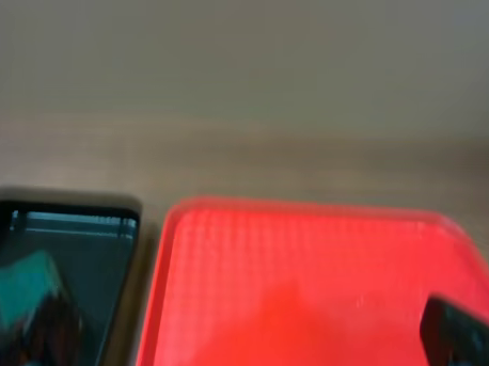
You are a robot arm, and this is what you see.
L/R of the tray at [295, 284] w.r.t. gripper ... right
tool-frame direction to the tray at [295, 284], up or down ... down
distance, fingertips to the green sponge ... 0.326 m
